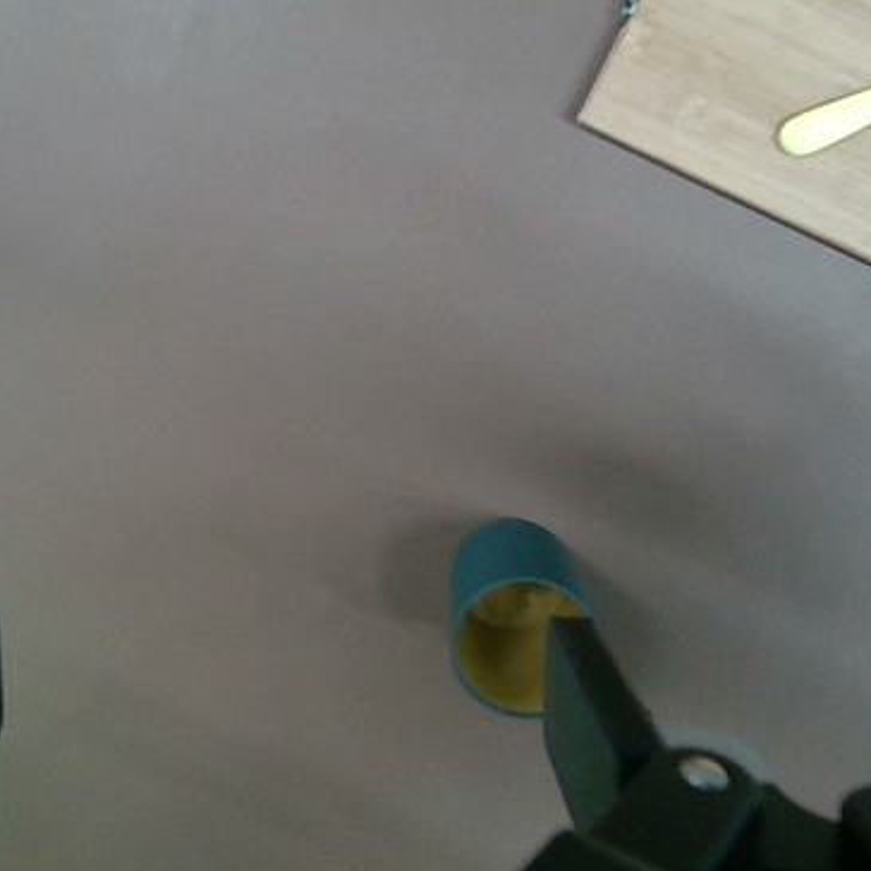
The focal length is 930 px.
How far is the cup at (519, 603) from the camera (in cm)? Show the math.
Real span ≈ 11.6 cm
Opposite edges: (516, 716), (522, 520)
Span in pixels = √((522 − 516)² + (716 − 520)²) = 196 px
Distance from the camera = focal length × real span / span in pixels = 930 × 11.6 / 196 = 55.0 cm
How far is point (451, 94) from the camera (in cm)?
55.6
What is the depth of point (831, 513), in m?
0.570
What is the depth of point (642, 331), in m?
0.565
